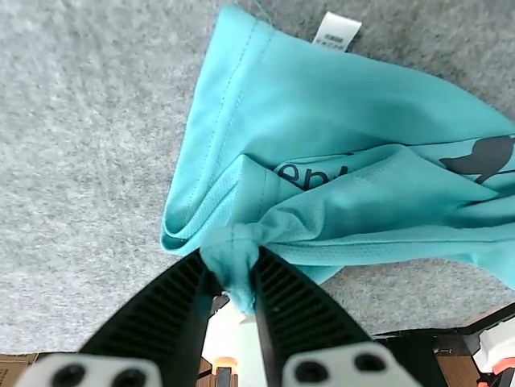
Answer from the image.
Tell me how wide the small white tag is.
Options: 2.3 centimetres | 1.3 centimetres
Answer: 1.3 centimetres
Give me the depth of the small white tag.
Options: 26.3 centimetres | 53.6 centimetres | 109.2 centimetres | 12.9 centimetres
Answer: 12.9 centimetres
